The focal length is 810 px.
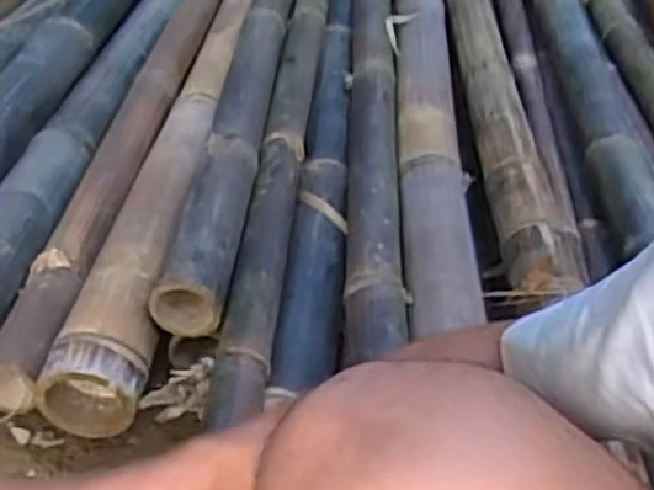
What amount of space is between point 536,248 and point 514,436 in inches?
27.70

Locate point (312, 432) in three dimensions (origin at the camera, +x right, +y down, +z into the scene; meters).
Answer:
(-0.006, 0.066, 0.289)

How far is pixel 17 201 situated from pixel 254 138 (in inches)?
12.08

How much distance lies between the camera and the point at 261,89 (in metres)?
1.125

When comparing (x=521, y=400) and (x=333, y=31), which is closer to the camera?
(x=521, y=400)

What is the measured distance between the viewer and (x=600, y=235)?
1.150 metres

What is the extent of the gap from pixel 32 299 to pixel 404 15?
0.865 meters

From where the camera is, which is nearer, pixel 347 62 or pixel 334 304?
pixel 334 304

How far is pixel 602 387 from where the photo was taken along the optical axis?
375mm

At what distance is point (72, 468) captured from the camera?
2.612 ft

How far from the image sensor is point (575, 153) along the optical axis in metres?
1.244

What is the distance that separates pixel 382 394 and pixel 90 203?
29.27 inches

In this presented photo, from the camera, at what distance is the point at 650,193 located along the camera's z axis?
3.701 feet

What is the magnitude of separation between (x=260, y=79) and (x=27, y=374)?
556 mm

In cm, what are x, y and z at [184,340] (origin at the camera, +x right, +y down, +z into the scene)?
(-14.9, 9.9, 83.8)

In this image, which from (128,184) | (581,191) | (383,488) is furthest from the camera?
(581,191)

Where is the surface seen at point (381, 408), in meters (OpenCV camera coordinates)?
(0.018, 0.055, 0.282)

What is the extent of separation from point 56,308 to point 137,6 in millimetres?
776

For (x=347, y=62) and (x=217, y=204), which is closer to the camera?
(x=217, y=204)

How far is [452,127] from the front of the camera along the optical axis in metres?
1.157

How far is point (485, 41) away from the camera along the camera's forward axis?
1414mm

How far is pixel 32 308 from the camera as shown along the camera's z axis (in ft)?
2.727

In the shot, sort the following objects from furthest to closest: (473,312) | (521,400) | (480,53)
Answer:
1. (480,53)
2. (473,312)
3. (521,400)
